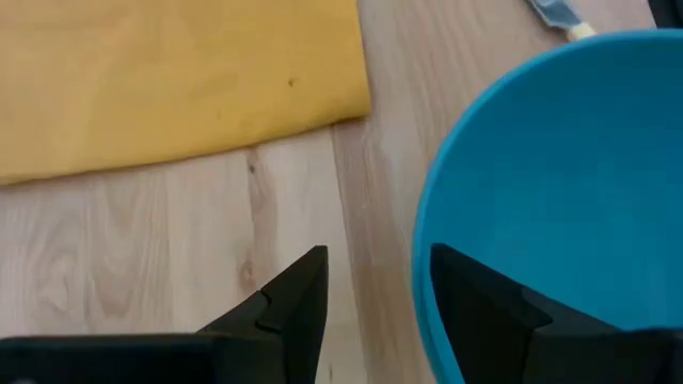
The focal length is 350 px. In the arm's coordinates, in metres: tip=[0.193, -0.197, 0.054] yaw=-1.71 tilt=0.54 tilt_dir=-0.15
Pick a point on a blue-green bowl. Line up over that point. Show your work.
Blue-green bowl: pixel (553, 192)
Where the gripper would land: (364, 258)
Error right in the picture ~ 0.081 m
Error up in the picture ~ 0.028 m
Picture right, in the arm's axes = (cos(yaw), sin(yaw)) = (cos(-1.71), sin(-1.71)) = (-0.139, -0.990)
Picture up, in the arm's axes = (-sin(yaw), cos(yaw)) = (0.990, -0.139)
Move = error right * picture right + error up * picture up = 0.081 * (-0.139, -0.990) + 0.028 * (0.990, -0.139) = (0.016, -0.084) m
Target = tip + move = (0.193, -0.197) + (0.016, -0.084) = (0.209, -0.281) m
Length of the move = sqrt(0.016**2 + (-0.084)**2) = 0.086 m
Lined up to begin with (within 0.02 m)? 0.086 >= 0.02, so no
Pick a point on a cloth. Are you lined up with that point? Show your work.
Cloth: pixel (145, 81)
Where the gripper would land: (364, 258)
Error right in the picture ~ -0.120 m
Error up in the picture ~ 0.096 m
Picture right, in the arm's axes = (cos(yaw), sin(yaw)) = (cos(-1.71), sin(-1.71)) = (-0.139, -0.990)
Picture up, in the arm's axes = (-sin(yaw), cos(yaw)) = (0.990, -0.139)
Move = error right * picture right + error up * picture up = -0.120 * (-0.139, -0.990) + 0.096 * (0.990, -0.139) = (0.112, 0.105) m
Target = tip + move = (0.193, -0.197) + (0.112, 0.105) = (0.305, -0.092) m
Length of the move = sqrt(0.112**2 + 0.105**2) = 0.154 m
Lined up (within 0.02 m)? 0.154 >= 0.02, so no
